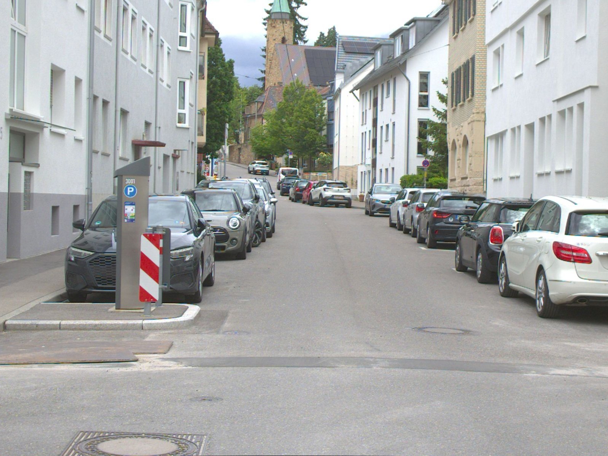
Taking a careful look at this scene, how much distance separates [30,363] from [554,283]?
25.8ft

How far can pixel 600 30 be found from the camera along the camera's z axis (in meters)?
30.5

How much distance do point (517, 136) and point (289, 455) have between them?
36356 mm

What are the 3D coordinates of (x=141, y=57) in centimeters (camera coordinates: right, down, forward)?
(-452, -471, 3606)

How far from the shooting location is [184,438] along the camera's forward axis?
7.74 m

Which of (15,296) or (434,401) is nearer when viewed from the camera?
(434,401)

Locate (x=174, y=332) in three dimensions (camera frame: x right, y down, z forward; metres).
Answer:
(-1.38, 1.11, 13.87)

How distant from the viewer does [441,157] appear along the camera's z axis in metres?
73.3

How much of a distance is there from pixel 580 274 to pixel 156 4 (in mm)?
25301

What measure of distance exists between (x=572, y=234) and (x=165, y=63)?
27.0 meters

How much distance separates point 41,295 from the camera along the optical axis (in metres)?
16.8

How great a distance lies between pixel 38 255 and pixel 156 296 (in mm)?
9366

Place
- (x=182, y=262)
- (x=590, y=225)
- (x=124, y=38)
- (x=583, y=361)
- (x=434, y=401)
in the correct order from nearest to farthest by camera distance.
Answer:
(x=434, y=401), (x=583, y=361), (x=182, y=262), (x=590, y=225), (x=124, y=38)

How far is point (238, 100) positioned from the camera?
2991 inches

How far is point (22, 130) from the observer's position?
2143cm

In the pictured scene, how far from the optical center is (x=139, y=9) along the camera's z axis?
35.8 meters

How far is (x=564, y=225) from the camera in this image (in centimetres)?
1632

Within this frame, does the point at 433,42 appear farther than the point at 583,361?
Yes

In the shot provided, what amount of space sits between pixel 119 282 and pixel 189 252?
975 mm

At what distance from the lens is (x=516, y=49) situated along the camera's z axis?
42.6 meters

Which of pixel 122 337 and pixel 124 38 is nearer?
pixel 122 337

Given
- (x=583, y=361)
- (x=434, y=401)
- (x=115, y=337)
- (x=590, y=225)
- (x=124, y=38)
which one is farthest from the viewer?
(x=124, y=38)

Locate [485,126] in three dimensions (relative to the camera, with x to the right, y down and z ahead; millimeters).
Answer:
(7210, -4008, 51858)
